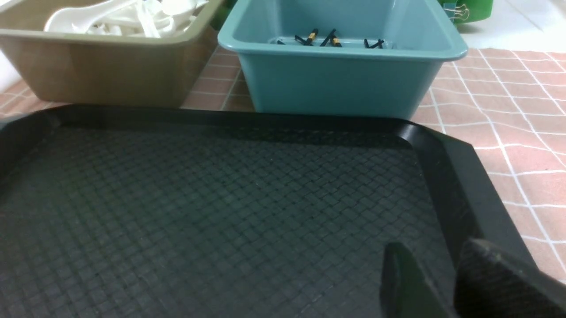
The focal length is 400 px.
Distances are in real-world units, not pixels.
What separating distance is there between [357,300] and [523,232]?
157mm

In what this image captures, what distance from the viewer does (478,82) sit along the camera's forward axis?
523 millimetres

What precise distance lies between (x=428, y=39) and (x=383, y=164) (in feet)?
0.567

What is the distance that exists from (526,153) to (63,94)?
0.488m

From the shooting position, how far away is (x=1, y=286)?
269 mm

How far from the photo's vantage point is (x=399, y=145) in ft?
1.281

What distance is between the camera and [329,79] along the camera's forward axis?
387 mm

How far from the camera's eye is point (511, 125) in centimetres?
43.9

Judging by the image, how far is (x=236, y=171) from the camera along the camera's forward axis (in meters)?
0.359

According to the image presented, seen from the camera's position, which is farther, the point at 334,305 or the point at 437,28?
the point at 437,28

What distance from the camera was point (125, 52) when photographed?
1.264ft

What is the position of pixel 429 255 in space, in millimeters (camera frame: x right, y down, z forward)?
(97, 63, 285)

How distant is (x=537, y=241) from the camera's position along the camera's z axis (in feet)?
1.019

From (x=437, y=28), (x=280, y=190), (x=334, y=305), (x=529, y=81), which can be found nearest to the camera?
(x=334, y=305)

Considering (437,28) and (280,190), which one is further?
(437,28)

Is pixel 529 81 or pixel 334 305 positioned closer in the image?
pixel 334 305

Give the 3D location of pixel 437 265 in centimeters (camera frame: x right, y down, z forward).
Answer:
(10.0, 6.8, 27.7)

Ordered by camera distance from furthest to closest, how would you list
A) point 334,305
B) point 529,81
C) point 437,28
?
point 529,81 → point 437,28 → point 334,305

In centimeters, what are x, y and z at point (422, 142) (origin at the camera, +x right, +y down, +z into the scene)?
(12.4, -2.3, 37.9)

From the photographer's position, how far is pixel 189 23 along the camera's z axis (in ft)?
1.626

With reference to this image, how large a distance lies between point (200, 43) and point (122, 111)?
0.113m

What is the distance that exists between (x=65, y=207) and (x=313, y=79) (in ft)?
0.801
